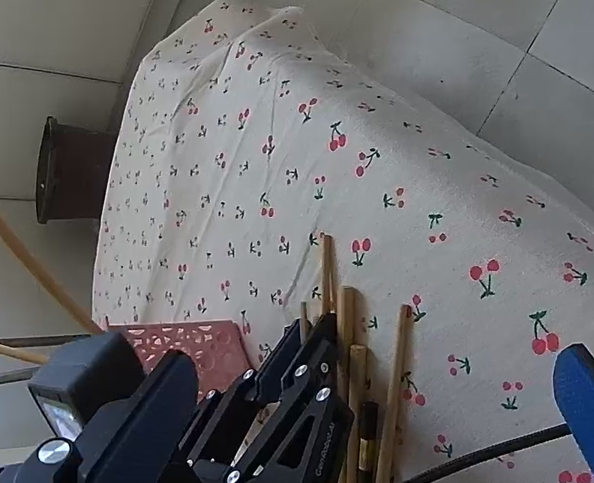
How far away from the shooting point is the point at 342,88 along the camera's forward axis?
0.921 feet

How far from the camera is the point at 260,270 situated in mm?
315

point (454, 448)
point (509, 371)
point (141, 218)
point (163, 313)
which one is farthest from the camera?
point (141, 218)

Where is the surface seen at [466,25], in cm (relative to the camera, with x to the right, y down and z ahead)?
(18.9, -25.3, 47.0)

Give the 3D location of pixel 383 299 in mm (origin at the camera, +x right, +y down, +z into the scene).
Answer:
(43, 30, 230)

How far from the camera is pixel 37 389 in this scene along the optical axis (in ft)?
0.482

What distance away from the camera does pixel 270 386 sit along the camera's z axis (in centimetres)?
23.5

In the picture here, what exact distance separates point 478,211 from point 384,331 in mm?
79

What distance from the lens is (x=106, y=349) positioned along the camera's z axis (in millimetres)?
135

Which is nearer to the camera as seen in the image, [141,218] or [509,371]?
[509,371]

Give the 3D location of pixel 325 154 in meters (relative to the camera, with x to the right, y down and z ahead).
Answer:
(0.016, -0.050, 0.264)

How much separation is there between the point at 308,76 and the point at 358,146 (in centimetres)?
8.1

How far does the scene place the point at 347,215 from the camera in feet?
0.817

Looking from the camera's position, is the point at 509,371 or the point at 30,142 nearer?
the point at 509,371

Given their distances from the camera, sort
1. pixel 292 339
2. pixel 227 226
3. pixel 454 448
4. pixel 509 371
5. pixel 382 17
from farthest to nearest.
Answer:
pixel 382 17, pixel 227 226, pixel 292 339, pixel 454 448, pixel 509 371

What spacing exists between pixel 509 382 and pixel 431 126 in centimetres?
15.2

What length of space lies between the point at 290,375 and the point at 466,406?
3.36 inches

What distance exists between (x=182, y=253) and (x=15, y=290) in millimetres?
821

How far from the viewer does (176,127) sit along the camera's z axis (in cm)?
41.2

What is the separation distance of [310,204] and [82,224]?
1.168 m

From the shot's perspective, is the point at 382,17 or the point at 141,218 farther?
the point at 382,17

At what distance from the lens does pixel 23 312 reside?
0.936 meters

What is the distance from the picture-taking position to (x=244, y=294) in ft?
1.088
